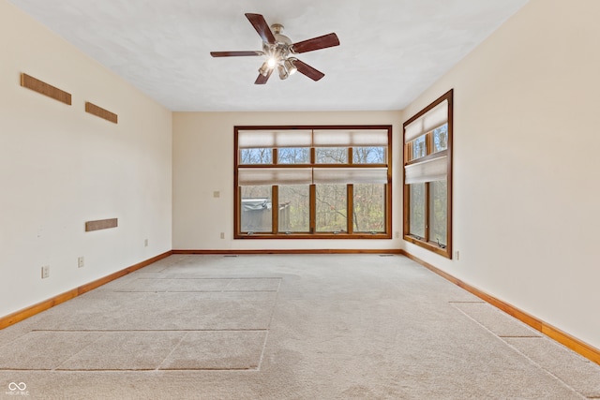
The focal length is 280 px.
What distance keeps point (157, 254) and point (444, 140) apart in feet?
17.0

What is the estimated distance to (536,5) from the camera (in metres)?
2.40

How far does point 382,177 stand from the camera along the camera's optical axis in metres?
5.71

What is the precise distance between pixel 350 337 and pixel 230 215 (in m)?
3.97

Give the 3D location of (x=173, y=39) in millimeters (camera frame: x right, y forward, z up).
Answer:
(-1366, 3059, 1737)

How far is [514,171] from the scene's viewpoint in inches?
105

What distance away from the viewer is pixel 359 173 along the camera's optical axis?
5.71m

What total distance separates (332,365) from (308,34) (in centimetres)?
305

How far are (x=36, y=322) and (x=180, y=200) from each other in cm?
336

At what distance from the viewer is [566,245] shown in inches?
83.8

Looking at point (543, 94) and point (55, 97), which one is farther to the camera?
point (55, 97)

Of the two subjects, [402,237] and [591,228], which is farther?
[402,237]

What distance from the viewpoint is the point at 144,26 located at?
2836 mm

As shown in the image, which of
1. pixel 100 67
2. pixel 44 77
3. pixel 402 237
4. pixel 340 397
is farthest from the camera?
pixel 402 237

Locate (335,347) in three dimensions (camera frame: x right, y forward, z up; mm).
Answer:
(263, 2109, -1100)

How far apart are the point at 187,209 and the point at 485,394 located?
5353 mm

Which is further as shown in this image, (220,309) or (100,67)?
(100,67)

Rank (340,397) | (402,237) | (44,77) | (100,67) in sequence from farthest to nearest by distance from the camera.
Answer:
(402,237), (100,67), (44,77), (340,397)

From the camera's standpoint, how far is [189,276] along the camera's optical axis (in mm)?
4047

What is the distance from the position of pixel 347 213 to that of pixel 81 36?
189 inches

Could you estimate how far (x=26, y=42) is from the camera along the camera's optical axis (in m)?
2.69

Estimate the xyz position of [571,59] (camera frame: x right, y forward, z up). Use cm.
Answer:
(202, 210, 105)

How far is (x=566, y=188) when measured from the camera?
2.12 m
